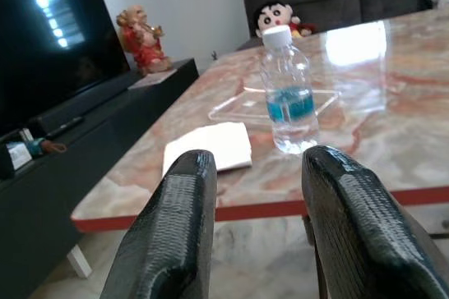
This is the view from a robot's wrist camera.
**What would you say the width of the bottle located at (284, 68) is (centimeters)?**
4.8 centimeters

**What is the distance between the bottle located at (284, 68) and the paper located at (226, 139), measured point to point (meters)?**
0.123 meters

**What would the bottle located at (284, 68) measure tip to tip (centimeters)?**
14.0 centimeters

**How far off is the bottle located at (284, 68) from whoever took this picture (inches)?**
13.7 inches

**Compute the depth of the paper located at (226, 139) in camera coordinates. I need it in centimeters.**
42.4 centimeters

